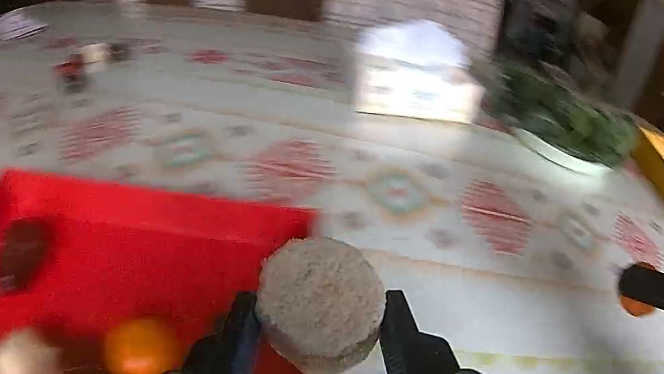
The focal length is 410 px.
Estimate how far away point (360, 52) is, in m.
0.420
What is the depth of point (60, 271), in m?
0.219
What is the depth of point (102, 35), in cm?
52.9
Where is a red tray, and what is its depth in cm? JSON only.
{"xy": [130, 252], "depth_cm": 24.2}
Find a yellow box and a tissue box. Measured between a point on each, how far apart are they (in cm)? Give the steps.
Yellow box: at (663, 180), depth ≈ 42.2 cm
Tissue box: at (391, 86), depth ≈ 40.8 cm
Gap across the image ≈ 41.0 cm
Depth gap = 42.2 - 40.8 = 1.4 cm
Distance = sqrt(gap across the image^2 + depth gap^2) = sqrt(41.0^2 + 1.4^2) = 41.0 cm
